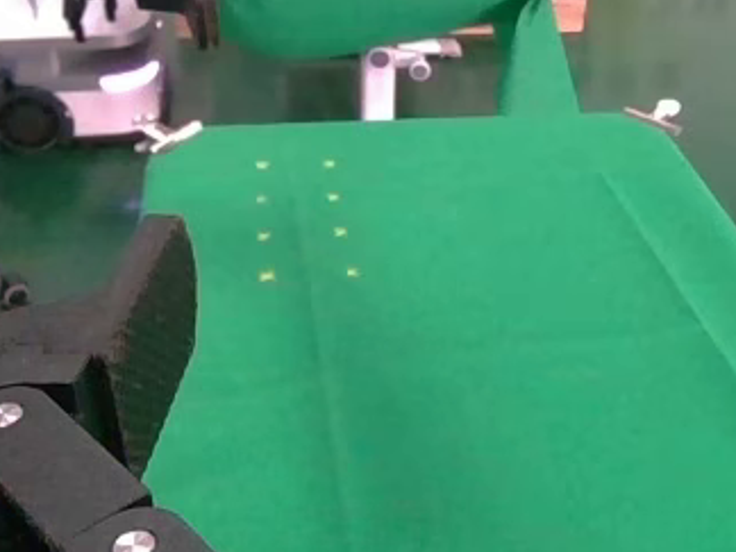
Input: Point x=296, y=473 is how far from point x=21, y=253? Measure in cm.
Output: Roughly 118.4 centimeters.
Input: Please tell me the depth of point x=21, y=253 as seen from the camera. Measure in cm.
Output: Roughly 173.0 centimeters.
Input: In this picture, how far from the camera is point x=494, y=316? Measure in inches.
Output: Roughly 31.8 inches.
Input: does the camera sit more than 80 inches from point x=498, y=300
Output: Nope.
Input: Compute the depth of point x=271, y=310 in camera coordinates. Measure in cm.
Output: Roughly 82.4 centimeters.
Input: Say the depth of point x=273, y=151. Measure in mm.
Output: Roughly 1027 millimeters.
